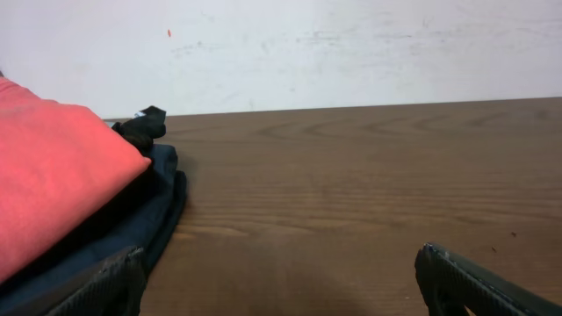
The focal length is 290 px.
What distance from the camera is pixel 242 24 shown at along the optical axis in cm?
53.0

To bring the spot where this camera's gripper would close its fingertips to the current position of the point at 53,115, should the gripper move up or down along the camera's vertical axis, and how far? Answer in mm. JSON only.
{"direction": "up", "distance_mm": 70}

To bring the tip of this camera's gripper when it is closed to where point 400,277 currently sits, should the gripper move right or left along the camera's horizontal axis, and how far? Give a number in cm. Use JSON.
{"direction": "right", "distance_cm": 11.3}

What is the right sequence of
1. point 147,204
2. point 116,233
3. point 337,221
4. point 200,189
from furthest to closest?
point 200,189 > point 337,221 > point 147,204 > point 116,233

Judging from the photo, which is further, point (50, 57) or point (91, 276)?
point (50, 57)

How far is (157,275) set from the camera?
0.932 feet

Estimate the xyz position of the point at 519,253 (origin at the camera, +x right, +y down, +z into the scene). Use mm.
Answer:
(240, 96, 287)

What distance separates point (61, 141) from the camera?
0.22 meters

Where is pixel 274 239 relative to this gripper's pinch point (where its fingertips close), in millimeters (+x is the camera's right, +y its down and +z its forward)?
(-9, 56, 223)

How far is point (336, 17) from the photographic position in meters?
0.53

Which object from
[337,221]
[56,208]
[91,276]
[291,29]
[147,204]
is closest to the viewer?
[91,276]

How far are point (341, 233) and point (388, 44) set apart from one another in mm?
407

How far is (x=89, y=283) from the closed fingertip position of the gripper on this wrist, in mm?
53

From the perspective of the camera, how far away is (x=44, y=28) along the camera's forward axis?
534mm

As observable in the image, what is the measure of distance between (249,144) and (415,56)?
0.37m

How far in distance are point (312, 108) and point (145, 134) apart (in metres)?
0.38

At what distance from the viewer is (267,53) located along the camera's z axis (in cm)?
55.7

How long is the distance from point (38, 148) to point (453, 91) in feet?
2.25

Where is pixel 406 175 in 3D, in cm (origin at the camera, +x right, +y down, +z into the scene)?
(17.6, 2.5, 40.5)

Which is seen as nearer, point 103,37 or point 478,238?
point 478,238

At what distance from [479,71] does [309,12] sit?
370mm

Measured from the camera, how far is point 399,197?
367 millimetres

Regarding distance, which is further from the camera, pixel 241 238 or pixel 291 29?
pixel 291 29

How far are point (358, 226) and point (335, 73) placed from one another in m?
0.36

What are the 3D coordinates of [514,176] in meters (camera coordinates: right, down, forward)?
(0.321, 0.025, 0.392)

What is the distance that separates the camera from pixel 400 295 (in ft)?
0.83

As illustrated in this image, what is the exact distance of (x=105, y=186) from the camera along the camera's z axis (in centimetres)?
21.6
